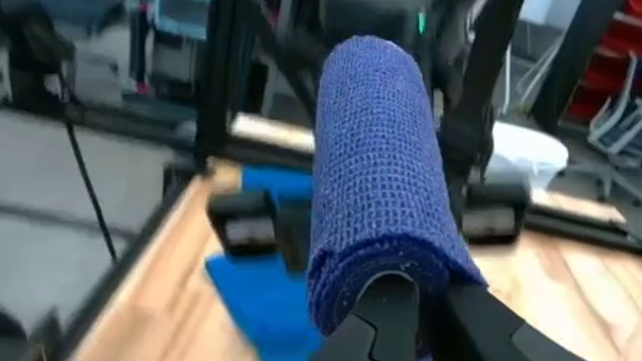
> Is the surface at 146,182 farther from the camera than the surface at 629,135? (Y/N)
N
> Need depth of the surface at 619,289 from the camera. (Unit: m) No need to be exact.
0.6 meters
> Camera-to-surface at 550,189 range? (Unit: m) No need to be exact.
3.2 meters
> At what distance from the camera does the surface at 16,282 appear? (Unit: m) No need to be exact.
1.5 meters
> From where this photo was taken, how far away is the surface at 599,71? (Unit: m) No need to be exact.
3.8 meters
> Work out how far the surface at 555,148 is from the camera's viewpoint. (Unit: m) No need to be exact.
2.0 meters
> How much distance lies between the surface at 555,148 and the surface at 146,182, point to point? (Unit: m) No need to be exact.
1.8 meters
